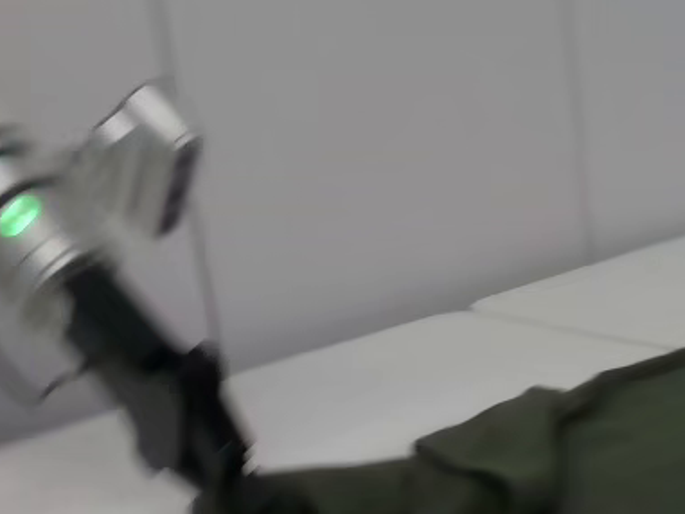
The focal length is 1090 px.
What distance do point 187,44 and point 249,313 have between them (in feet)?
0.766

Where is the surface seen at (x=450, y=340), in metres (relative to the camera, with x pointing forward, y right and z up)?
(0.881, 0.087, -0.068)

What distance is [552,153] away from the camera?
42.24 inches

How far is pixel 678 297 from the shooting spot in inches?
34.80

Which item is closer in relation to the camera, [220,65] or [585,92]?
[220,65]

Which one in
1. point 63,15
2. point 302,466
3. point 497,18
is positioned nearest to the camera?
point 302,466

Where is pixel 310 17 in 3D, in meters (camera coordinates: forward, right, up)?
(0.949, -0.028, 0.208)

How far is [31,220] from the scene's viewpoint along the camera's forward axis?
58.4 centimetres

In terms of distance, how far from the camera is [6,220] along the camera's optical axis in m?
0.585

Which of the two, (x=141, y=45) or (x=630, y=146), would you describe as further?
(x=630, y=146)

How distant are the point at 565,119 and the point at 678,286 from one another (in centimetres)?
23.1

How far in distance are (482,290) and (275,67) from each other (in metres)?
0.298

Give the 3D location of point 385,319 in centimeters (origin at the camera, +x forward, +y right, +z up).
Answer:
(101.2, 4.0, -5.8)

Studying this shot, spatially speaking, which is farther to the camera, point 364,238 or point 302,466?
point 364,238

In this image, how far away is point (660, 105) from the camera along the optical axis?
111.9 cm

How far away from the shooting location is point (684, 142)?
1.140 m

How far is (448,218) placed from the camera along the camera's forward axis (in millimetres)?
1031

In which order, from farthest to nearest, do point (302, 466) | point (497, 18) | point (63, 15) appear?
1. point (497, 18)
2. point (63, 15)
3. point (302, 466)

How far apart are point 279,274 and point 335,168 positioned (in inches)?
4.21

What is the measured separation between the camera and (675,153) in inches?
44.74

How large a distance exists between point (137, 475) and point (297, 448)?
10.0 centimetres

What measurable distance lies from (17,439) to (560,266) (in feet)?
1.749

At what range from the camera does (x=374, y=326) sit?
101.1 centimetres
